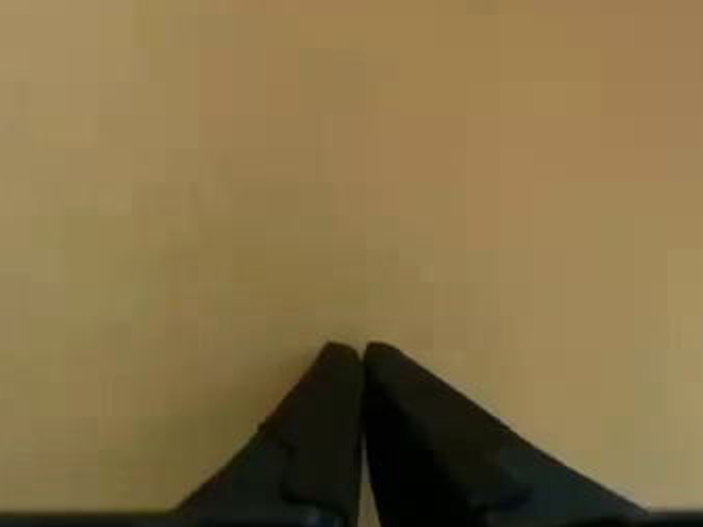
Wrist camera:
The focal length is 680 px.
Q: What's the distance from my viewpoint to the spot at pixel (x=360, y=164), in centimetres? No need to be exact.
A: The camera sees the spot at pixel (x=360, y=164) at a depth of 12 centimetres.
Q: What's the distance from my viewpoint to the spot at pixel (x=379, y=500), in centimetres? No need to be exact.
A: The camera sees the spot at pixel (x=379, y=500) at a depth of 9 centimetres.
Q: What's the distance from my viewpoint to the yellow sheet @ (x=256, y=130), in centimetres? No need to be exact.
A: The camera sees the yellow sheet @ (x=256, y=130) at a depth of 11 centimetres.
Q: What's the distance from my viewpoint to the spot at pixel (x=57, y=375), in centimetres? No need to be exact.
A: The camera sees the spot at pixel (x=57, y=375) at a depth of 10 centimetres.
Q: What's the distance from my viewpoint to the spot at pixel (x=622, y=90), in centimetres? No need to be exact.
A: The camera sees the spot at pixel (x=622, y=90) at a depth of 13 centimetres.
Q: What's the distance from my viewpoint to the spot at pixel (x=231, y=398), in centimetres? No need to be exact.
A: The camera sees the spot at pixel (x=231, y=398) at a depth of 11 centimetres.
